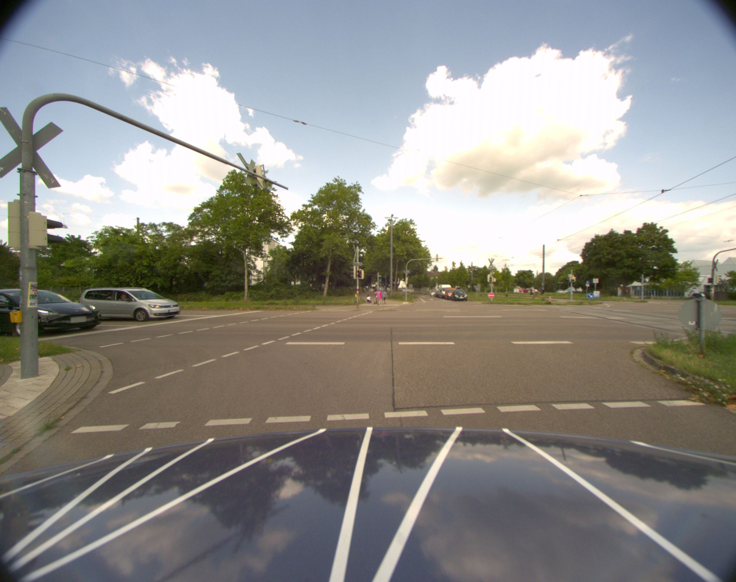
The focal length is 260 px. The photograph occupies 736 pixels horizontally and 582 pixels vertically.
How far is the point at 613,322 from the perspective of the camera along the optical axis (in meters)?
12.2

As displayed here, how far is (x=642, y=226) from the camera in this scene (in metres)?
45.7

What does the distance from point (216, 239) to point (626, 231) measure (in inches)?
2484

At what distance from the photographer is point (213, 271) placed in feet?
103

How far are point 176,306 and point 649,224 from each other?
68.1m

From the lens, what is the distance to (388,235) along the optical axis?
46.0 m

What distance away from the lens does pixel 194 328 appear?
37.2ft

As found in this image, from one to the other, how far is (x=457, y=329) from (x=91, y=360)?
10.8 metres

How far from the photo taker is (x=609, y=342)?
24.8 ft

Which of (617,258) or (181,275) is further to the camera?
(617,258)

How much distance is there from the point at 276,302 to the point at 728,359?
29.7m

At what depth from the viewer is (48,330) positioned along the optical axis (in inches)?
353

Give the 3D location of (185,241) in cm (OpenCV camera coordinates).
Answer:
(-2042, -554, 2984)

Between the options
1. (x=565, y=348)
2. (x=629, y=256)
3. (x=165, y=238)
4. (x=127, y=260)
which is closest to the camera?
(x=565, y=348)

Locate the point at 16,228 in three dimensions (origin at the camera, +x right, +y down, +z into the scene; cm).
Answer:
(-598, -105, 457)

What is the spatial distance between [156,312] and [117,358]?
7.12 m

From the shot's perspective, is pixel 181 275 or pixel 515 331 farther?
pixel 181 275

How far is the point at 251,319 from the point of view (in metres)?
13.8

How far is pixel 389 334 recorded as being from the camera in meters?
9.24

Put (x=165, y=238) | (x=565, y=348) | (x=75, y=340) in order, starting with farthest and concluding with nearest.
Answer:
(x=165, y=238) > (x=75, y=340) > (x=565, y=348)

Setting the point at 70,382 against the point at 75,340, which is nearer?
the point at 70,382

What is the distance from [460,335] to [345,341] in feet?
12.8

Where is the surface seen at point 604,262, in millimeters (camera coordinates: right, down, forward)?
(42022, -4985, 46576)
